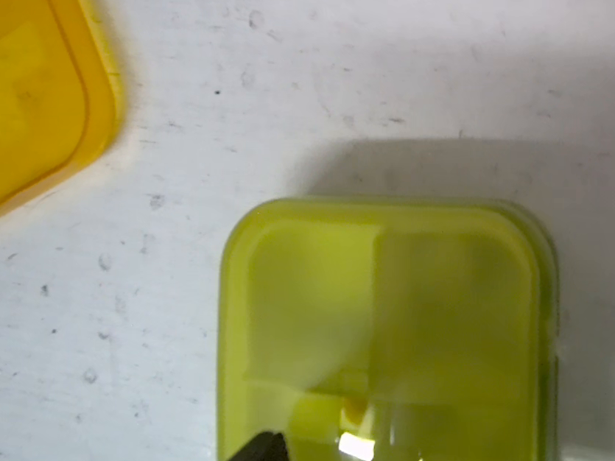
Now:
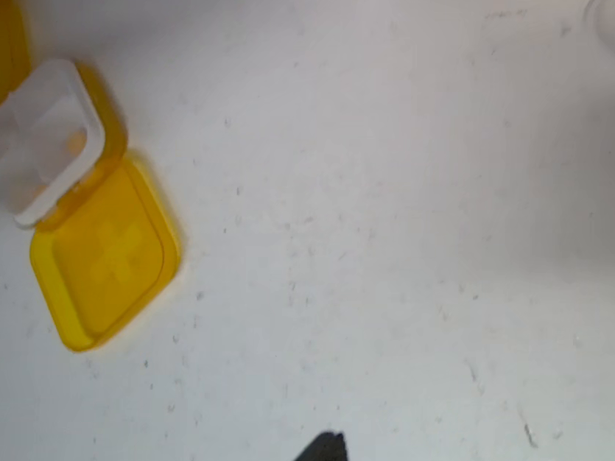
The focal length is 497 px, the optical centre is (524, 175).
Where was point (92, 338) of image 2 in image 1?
out of view
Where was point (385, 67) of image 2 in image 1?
out of view
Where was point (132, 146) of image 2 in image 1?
out of view
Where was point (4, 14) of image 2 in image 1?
out of view
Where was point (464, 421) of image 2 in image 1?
out of view
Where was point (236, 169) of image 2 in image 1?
out of view
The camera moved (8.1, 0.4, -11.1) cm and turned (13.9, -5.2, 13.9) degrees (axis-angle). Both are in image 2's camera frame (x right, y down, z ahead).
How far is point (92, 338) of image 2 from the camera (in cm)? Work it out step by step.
Match in image 1: out of view, so can't triangulate
Depth ≈ 24.6 cm
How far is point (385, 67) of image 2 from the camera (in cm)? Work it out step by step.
Match in image 1: out of view, so can't triangulate
Depth ≈ 23.0 cm
